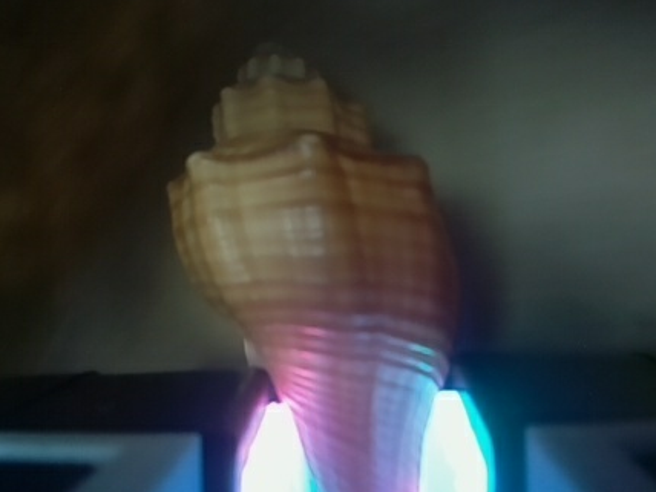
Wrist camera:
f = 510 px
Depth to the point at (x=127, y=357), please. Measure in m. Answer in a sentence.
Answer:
From where the picture was taken, the point at (x=127, y=357) is about 0.100 m away.
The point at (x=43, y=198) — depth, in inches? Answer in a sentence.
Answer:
Along the camera's viewing axis, the point at (x=43, y=198) is 4.2 in out.
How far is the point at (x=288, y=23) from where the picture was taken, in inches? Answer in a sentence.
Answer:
Measured from the camera, the point at (x=288, y=23) is 3.3 in away.
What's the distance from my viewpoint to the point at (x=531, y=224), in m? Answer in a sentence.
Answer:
The point at (x=531, y=224) appears at a camera distance of 0.071 m.
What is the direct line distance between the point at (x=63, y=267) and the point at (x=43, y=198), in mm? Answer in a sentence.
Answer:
Between the point at (x=63, y=267) and the point at (x=43, y=198), the distance is 15 mm.
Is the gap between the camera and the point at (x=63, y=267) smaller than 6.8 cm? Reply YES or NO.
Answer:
NO
